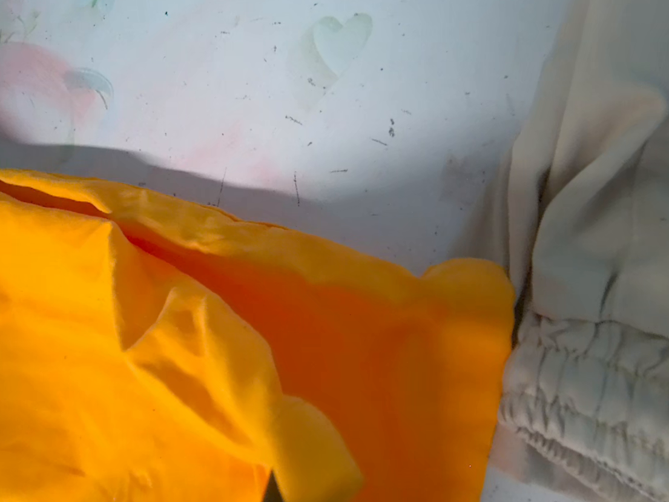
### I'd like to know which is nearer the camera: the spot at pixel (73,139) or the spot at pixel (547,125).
spot at pixel (547,125)

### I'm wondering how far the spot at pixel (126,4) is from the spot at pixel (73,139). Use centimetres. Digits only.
9.7

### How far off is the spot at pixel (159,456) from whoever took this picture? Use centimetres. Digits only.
18.6

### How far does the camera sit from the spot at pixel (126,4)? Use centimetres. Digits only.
27.1

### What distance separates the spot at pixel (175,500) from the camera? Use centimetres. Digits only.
18.1

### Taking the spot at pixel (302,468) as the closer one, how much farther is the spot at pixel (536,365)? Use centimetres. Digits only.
6.6

